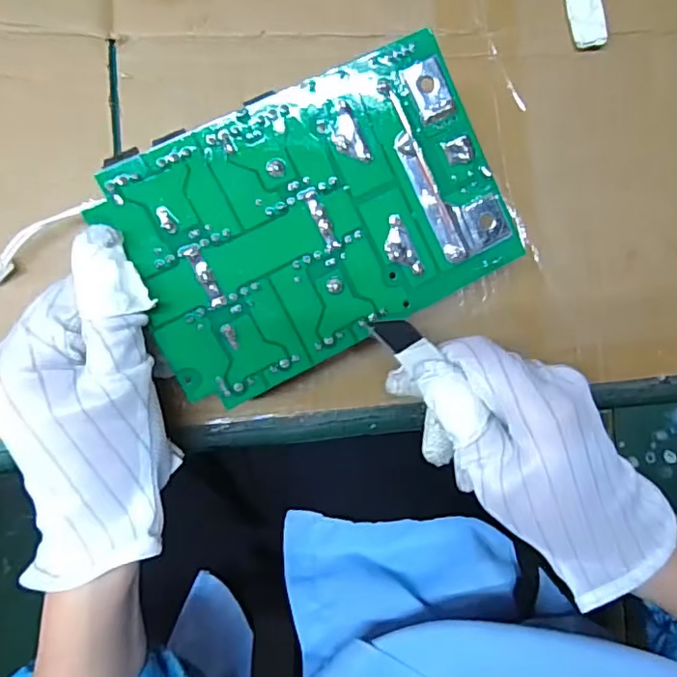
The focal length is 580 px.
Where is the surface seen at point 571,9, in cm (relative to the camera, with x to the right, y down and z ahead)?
(13.3, -18.9, 30.2)

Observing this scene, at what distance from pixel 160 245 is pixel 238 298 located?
3.8cm

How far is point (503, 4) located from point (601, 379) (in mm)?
219

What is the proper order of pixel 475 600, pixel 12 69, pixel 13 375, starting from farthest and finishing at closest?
1. pixel 475 600
2. pixel 12 69
3. pixel 13 375

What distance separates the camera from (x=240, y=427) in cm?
31.6

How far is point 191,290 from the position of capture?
0.825 ft

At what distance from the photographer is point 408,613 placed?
37.0cm

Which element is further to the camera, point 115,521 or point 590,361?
point 590,361

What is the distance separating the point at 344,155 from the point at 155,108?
118 mm

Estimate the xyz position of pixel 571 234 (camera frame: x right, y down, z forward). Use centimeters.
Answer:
(13.1, -5.9, 30.9)

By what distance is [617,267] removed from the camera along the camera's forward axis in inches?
12.29

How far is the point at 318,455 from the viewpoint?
0.41m

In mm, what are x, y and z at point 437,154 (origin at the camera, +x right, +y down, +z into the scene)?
(45, -83, 250)

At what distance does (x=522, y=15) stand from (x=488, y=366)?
0.679ft

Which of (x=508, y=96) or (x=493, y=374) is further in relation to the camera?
(x=508, y=96)

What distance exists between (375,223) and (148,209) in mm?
95

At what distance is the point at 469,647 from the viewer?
1.014ft

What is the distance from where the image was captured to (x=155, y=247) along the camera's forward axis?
0.25m

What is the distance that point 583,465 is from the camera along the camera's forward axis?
23.9 cm

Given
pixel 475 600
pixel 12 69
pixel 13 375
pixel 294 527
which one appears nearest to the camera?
pixel 13 375

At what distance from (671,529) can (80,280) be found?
10.81 inches

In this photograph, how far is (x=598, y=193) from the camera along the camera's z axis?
0.31 m

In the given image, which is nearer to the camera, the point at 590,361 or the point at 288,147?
the point at 288,147
